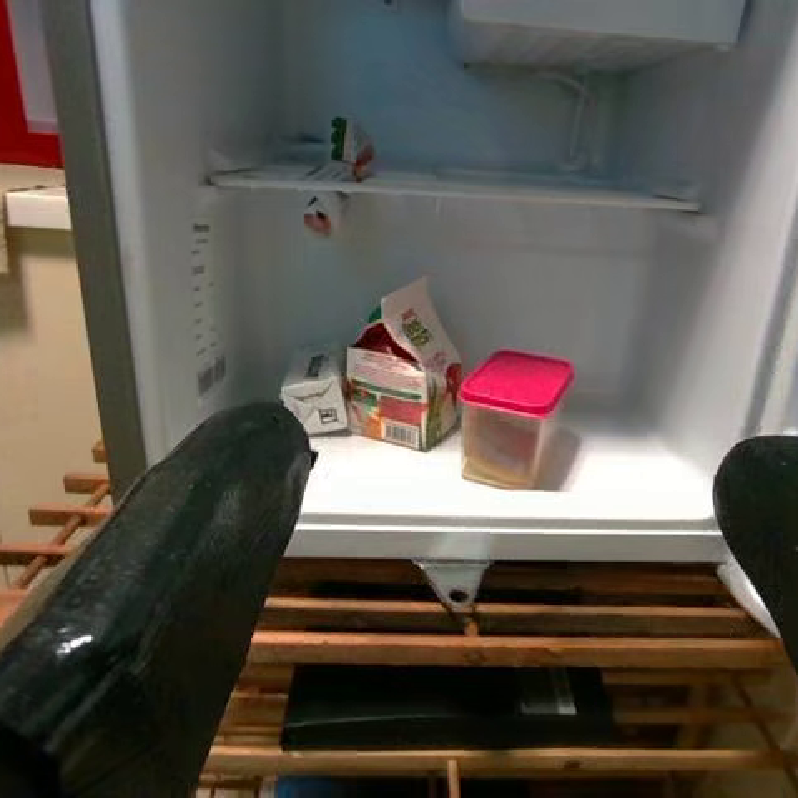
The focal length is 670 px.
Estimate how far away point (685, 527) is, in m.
0.44
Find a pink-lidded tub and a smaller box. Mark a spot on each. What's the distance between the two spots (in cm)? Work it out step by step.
Pink-lidded tub: at (512, 418), depth: about 43.7 cm
Smaller box: at (316, 391), depth: about 48.9 cm
Difference in the image plane: about 13.9 cm
Depth difference = 48.9 - 43.7 = 5.2 cm
Total distance = sqrt(difference in the image plane^2 + depth difference^2) = sqrt(13.9^2 + 5.2^2) = 14.8 cm
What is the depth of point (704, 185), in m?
0.45
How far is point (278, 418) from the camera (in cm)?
9.4
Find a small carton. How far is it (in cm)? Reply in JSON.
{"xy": [401, 388], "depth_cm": 47.9}
